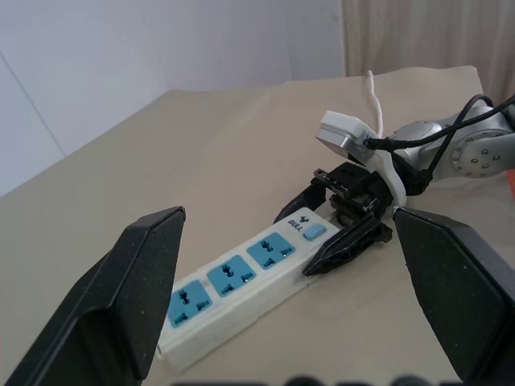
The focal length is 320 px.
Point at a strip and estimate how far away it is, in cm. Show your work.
Pixel: (242, 285)
Edge pixels: (223, 254), (264, 314)
Size in pixels = √((264 - 223)² + (314 - 254)²) = 73 px
Actual size ≈ 6.5 cm
Depth = focal length · actual size / size in pixels = 320 · 6.5 / 73 = 28.5 cm
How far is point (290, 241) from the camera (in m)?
0.292
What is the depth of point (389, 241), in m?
0.311
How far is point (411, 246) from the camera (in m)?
0.092
